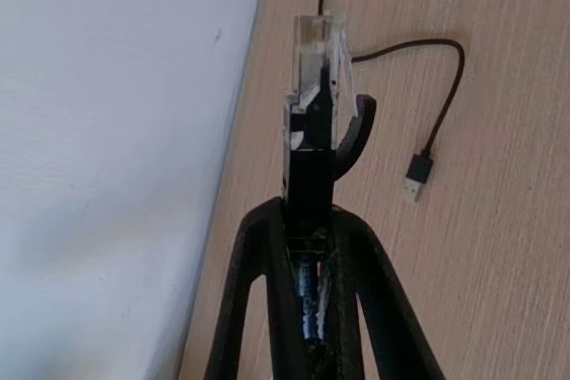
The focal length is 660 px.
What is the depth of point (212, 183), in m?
0.555
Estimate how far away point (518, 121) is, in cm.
39.6
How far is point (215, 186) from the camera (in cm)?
56.0
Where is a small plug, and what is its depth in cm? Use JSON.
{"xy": [420, 166], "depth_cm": 43.3}
